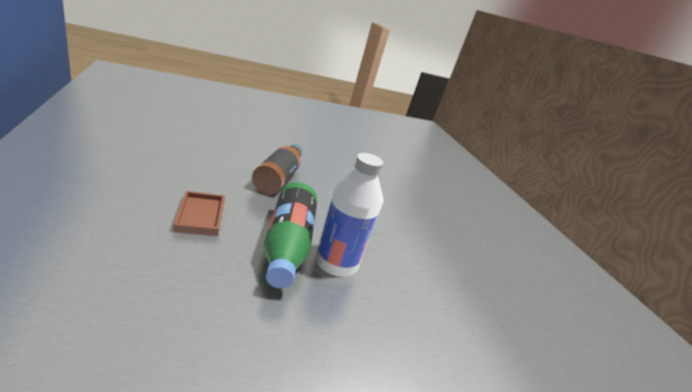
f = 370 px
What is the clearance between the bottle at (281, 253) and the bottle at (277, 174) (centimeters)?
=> approx. 3.3 centimetres
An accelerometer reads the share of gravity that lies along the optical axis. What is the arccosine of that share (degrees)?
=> approx. 61°
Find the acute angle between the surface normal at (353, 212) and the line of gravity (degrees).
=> approx. 90°
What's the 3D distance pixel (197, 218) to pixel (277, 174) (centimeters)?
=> approx. 13.5 centimetres
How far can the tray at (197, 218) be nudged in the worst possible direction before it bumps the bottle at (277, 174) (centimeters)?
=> approx. 5.8 centimetres
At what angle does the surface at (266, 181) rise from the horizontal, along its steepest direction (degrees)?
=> approx. 90°
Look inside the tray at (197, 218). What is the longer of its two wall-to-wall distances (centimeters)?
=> approx. 7.2 centimetres
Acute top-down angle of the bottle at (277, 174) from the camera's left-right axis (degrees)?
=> approx. 77°
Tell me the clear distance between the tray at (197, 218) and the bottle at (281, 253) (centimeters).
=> approx. 6.1 centimetres
